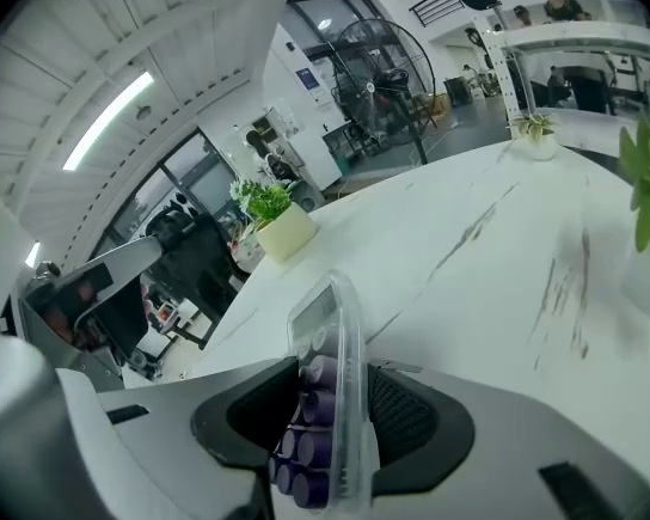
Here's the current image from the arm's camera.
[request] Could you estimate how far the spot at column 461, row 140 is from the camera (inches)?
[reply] Roughly 60.8in from the viewpoint.
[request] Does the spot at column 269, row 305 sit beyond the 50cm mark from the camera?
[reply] No
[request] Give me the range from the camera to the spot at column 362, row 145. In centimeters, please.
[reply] Roughly 334.1cm from the viewpoint.
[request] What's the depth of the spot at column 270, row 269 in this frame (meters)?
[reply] Depth: 0.377m.
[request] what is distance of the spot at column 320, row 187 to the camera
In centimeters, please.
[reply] The spot at column 320, row 187 sits about 298.6cm away.
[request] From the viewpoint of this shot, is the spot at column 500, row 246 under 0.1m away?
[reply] No
